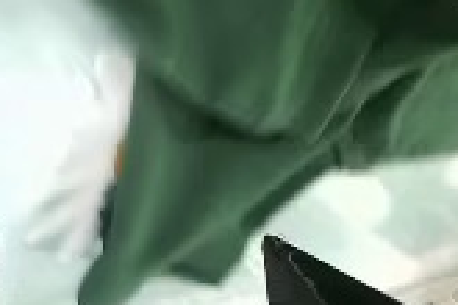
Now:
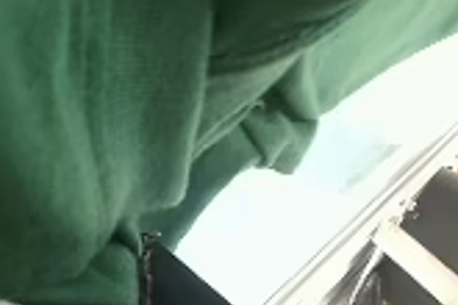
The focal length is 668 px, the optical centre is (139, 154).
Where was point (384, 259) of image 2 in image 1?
out of view
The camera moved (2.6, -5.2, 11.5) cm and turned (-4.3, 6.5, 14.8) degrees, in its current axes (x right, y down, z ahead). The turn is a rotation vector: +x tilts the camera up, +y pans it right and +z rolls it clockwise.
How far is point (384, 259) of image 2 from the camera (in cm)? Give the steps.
Same point in image 1: out of view, so can't triangulate
Depth by eye ≈ 60.4 cm
